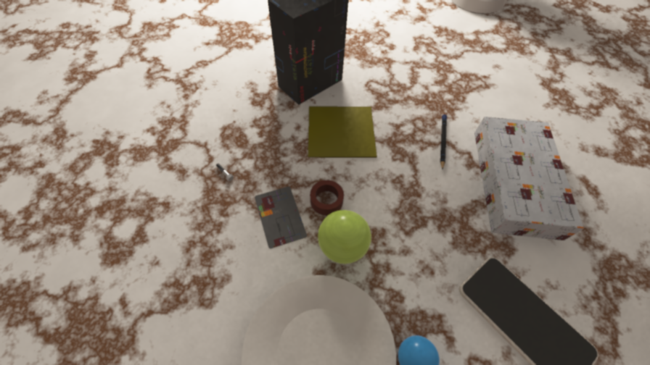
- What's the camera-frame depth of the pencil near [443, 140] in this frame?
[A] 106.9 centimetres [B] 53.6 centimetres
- [B] 53.6 centimetres
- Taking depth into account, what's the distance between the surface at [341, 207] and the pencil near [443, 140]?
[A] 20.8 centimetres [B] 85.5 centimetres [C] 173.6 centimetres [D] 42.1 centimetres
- [A] 20.8 centimetres
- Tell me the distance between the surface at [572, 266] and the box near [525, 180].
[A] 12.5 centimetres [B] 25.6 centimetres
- [A] 12.5 centimetres
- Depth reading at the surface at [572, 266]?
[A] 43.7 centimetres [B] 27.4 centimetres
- [A] 43.7 centimetres
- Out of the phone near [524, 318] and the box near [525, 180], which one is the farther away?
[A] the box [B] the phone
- [A] the box
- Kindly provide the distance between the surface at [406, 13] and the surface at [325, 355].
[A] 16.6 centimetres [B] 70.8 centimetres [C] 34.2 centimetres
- [B] 70.8 centimetres
